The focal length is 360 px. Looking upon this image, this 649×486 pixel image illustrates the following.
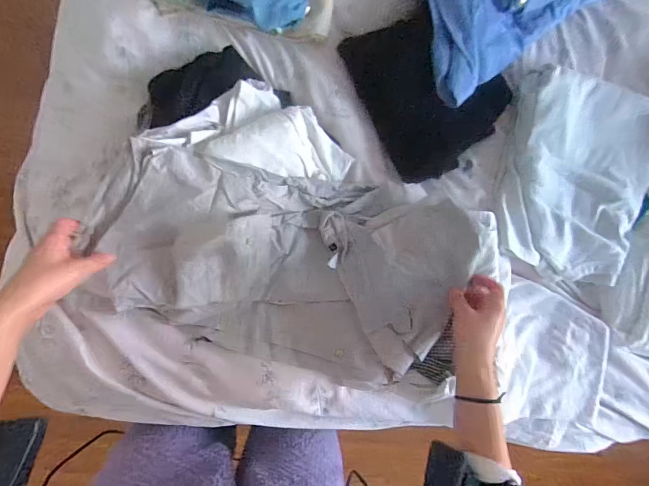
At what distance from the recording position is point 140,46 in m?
0.49

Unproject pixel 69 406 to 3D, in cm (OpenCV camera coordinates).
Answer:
(-37.2, 23.8, 52.5)

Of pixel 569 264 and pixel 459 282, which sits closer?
pixel 459 282

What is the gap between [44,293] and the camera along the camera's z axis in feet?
1.21

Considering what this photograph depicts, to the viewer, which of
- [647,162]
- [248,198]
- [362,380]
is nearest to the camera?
[248,198]

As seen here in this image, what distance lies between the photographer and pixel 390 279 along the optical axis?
509 mm

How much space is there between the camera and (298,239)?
53.0 cm

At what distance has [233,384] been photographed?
20.25 inches

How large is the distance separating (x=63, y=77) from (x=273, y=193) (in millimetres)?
334

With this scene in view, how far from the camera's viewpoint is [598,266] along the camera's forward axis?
0.60 meters

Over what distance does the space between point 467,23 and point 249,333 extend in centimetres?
53.5

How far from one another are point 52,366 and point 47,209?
0.713 ft

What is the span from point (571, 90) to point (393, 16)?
0.29m

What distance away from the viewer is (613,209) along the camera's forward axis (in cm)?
58.1

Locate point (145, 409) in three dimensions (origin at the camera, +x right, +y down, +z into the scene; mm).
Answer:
(-255, 238, 514)

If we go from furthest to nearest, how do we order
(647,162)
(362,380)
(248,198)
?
1. (647,162)
2. (362,380)
3. (248,198)

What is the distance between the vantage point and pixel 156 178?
1.433 feet

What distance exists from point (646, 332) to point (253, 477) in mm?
681

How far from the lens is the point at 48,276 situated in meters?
0.37

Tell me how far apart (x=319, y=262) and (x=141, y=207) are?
0.806 ft

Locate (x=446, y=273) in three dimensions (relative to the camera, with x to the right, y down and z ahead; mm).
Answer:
(167, 42, 493)

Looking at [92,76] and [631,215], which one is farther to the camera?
[631,215]

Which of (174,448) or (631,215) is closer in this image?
(174,448)
